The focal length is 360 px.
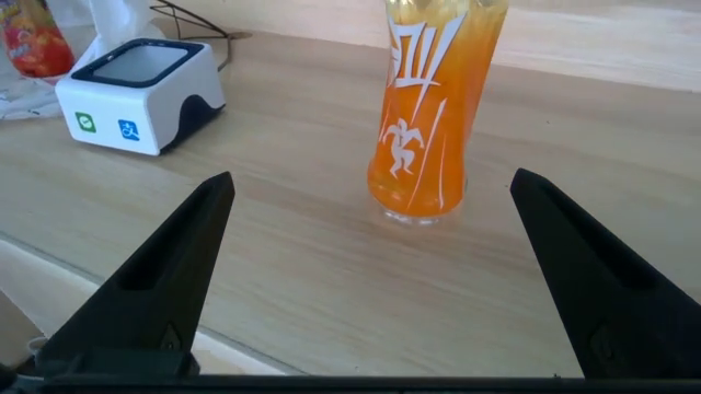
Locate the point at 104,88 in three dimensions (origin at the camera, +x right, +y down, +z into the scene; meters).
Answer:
(-0.200, -0.087, 0.289)

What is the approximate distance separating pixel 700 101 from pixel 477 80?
0.421 metres

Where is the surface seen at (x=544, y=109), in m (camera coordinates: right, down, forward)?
(0.215, -0.094, 0.392)

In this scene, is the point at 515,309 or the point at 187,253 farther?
the point at 515,309

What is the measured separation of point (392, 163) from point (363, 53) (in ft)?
1.272

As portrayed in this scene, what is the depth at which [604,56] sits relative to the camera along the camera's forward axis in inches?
17.72

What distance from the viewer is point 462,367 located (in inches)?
7.08

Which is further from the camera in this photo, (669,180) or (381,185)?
(669,180)

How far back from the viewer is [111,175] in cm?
30.1

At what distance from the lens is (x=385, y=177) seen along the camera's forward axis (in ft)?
0.724

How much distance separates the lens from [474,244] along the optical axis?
0.792ft

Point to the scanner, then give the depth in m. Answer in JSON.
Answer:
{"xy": [138, 93], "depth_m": 0.282}

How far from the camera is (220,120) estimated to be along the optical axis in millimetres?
373

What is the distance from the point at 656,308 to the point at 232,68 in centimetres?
51.9

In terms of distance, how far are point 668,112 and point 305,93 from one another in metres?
0.408

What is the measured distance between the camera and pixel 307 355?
0.185 metres

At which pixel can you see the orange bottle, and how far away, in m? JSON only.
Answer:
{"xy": [431, 115], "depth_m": 0.180}

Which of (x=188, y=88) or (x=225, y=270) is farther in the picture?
(x=188, y=88)

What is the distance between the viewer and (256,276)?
222mm
